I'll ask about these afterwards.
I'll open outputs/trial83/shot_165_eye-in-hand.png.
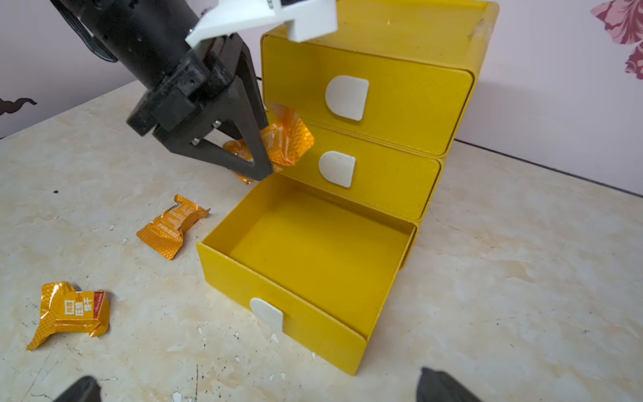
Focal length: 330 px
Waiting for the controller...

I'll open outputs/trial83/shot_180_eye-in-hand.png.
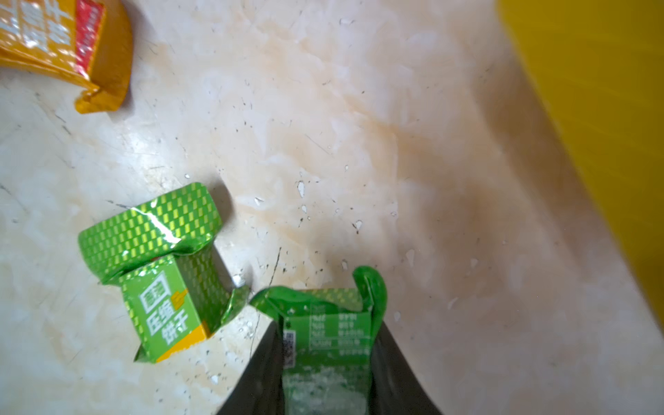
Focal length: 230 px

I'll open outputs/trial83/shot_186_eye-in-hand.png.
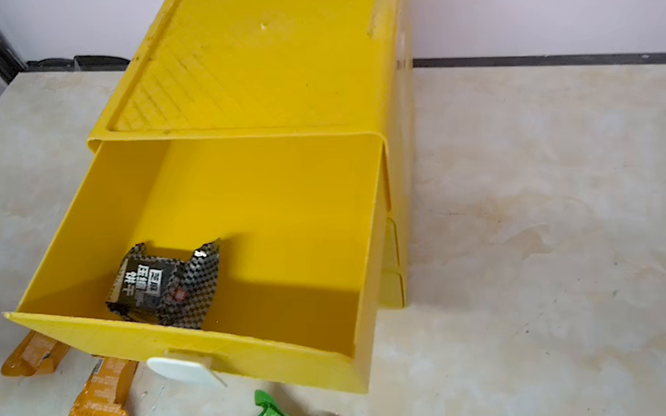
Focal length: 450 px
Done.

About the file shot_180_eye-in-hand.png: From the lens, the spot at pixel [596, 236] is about 161 millimetres away.
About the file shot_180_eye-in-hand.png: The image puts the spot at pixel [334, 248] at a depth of 139 millimetres.
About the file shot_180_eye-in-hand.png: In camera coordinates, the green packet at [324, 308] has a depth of 78 millimetres.
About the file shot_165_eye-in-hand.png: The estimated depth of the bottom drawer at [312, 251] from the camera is 422 millimetres.
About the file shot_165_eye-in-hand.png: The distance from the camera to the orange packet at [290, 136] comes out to 259 millimetres.
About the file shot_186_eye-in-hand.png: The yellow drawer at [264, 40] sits 308 millimetres from the camera.
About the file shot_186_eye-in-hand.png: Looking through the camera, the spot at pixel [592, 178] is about 453 millimetres away.
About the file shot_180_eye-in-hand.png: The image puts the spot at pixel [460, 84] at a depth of 140 millimetres.
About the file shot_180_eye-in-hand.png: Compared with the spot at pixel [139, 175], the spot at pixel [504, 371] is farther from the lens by 38 millimetres.
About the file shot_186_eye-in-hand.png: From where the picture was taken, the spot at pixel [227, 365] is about 234 millimetres away.
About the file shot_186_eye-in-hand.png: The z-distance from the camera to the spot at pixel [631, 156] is 459 millimetres.
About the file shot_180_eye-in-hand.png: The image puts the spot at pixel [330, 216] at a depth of 137 millimetres.
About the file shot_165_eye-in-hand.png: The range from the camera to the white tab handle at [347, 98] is 311 millimetres.
